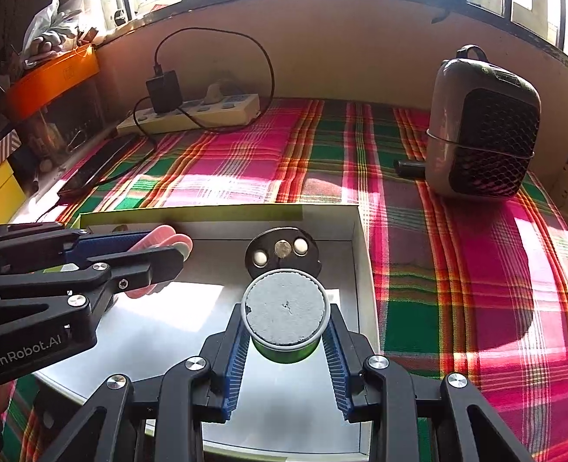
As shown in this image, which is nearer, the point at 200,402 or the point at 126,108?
the point at 200,402

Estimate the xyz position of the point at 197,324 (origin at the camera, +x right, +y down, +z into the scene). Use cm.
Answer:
(-5.5, 5.9, 15.6)

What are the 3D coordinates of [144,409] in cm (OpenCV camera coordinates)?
(-4.2, 5.2, 5.9)

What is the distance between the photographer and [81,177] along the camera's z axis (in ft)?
0.99

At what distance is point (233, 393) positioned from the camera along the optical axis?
72 millimetres

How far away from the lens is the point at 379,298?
0.16 metres

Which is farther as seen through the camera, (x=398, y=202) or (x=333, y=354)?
(x=398, y=202)

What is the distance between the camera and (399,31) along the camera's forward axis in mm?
301

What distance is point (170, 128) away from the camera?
37.8 centimetres

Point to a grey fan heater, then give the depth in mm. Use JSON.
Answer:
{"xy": [483, 136], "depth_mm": 163}

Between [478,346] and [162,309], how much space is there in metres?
0.21

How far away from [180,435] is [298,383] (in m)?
0.10

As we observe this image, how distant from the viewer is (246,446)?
10.4cm

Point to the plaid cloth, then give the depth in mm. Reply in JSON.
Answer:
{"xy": [459, 258], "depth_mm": 176}

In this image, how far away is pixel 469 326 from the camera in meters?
0.14

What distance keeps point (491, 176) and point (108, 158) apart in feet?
1.55

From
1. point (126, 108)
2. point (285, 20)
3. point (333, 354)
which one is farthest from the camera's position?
point (126, 108)

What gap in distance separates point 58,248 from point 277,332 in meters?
0.13

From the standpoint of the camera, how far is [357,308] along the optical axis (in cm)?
15.6
